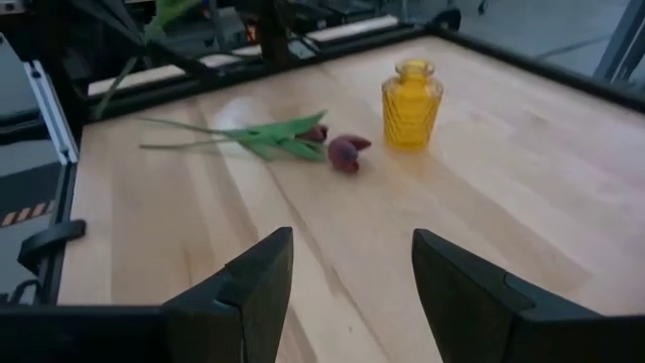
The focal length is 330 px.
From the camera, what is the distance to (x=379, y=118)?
48.6 cm

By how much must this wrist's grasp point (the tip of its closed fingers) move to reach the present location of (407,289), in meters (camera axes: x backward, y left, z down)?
(-0.165, -0.060, 0.072)

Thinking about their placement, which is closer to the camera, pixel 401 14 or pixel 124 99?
pixel 124 99

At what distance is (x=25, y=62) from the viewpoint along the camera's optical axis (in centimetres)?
45.2

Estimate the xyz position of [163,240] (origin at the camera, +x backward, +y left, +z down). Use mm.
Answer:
(-334, 166, 59)

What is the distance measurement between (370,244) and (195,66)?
450 millimetres

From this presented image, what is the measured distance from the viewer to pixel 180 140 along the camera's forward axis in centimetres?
47.5

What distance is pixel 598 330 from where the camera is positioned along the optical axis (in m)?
0.043

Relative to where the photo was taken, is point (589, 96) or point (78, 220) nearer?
point (78, 220)

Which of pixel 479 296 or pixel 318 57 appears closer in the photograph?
pixel 479 296

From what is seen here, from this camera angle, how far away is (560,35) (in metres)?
2.940

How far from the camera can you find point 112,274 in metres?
0.306

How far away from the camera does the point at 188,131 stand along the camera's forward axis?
493 millimetres

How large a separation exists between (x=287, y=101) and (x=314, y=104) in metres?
0.048

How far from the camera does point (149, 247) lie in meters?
0.328

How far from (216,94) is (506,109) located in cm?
47.8

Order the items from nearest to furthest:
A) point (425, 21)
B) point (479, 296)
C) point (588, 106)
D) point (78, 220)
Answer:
point (479, 296) < point (78, 220) < point (588, 106) < point (425, 21)

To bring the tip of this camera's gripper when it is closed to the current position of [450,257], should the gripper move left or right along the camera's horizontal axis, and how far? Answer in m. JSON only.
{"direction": "right", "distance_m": 0.021}

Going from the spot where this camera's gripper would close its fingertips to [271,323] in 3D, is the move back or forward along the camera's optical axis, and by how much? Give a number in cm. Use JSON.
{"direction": "back", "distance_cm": 3.0}

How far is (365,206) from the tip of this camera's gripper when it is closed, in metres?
0.245

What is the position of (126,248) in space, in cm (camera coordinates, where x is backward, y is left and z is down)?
(-32.9, 20.2, 6.6)

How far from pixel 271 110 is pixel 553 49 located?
319.0 centimetres

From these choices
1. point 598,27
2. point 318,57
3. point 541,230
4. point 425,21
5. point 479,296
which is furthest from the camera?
point 598,27

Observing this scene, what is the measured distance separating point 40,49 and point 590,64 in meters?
3.301

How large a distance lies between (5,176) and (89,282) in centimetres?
221.2

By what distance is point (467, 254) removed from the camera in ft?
0.278

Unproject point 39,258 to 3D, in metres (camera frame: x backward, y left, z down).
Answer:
(-0.332, 0.293, 0.078)
